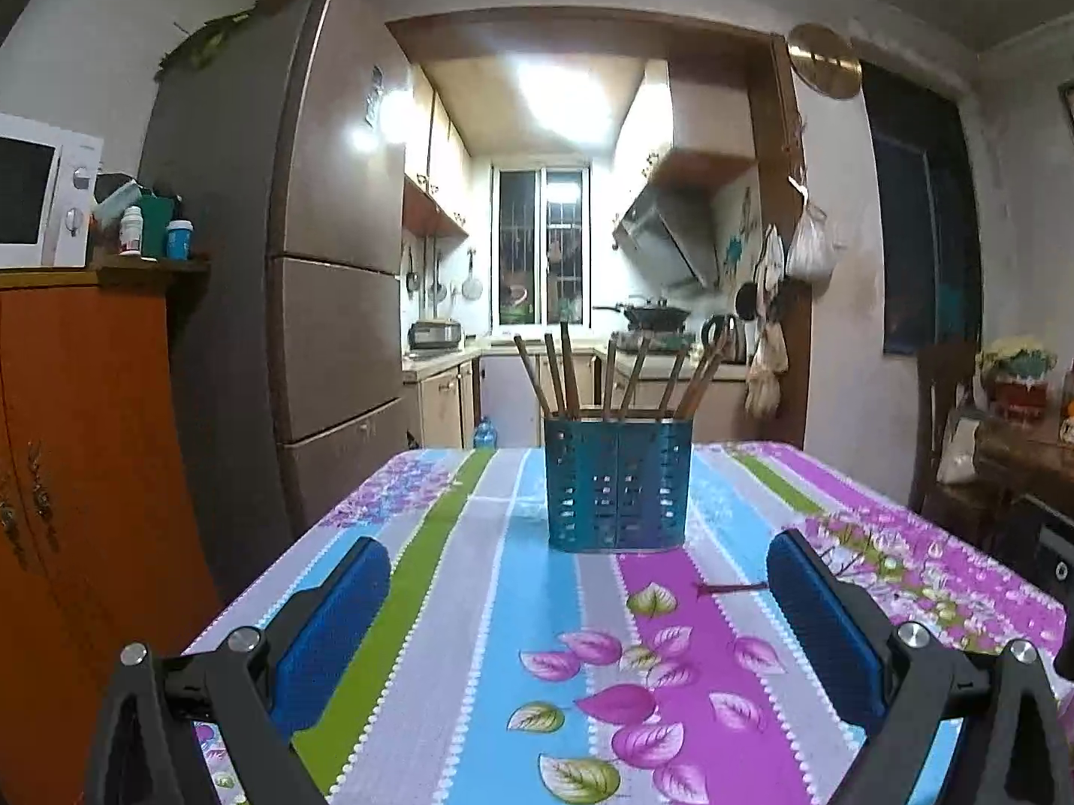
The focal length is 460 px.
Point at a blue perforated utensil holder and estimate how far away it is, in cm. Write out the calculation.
Position in the image: (616, 477)
Endpoints: (547, 485), (688, 485)
Span in pixels = 688 - 547 = 141 px
Physical span: about 14.5 cm
Depth = focal length * physical span / span in pixels = 460 * 14.5 / 141 = 47.3 cm
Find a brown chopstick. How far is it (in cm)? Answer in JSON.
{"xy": [566, 409], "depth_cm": 44.0}
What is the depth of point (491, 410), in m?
3.146
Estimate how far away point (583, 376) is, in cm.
307.6
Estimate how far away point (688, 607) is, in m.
0.357
